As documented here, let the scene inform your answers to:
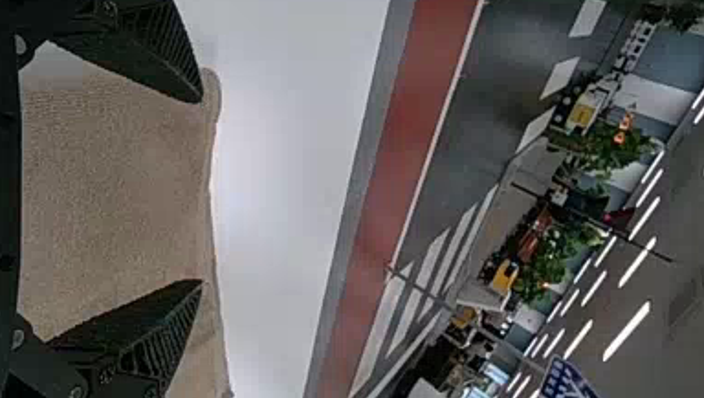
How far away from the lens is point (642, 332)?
5.196m

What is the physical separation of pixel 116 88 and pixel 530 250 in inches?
396.53

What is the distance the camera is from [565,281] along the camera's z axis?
9.688m

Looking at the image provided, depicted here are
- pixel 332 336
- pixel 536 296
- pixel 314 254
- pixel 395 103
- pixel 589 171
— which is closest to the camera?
pixel 314 254

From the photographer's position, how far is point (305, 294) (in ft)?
2.160

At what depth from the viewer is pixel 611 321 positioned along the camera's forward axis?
6.408 m

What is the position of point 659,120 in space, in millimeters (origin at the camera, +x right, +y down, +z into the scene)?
(8620, -2214, 10942)

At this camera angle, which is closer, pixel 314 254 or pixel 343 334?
pixel 314 254

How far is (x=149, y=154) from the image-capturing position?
0.300 m

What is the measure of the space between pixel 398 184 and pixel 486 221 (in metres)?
4.053

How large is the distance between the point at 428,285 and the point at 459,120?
263.1 cm

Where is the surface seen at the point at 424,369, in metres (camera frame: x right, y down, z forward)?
(1.424, 3.352, 7.837)

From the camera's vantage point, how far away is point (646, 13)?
1116.7 cm

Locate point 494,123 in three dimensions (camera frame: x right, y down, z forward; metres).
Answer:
(1.574, -0.834, 4.366)

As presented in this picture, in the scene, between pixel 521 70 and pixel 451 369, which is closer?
pixel 521 70

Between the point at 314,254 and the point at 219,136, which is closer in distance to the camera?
the point at 219,136

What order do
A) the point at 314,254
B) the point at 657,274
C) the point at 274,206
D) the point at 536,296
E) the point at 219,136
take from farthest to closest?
1. the point at 536,296
2. the point at 657,274
3. the point at 314,254
4. the point at 274,206
5. the point at 219,136

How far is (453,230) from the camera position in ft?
16.778

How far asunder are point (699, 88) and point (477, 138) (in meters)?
10.713

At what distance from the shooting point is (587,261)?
9410 mm

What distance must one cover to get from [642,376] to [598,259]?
190.59 inches

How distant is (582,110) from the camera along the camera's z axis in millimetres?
7598

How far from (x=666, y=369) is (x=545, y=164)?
16.273 feet
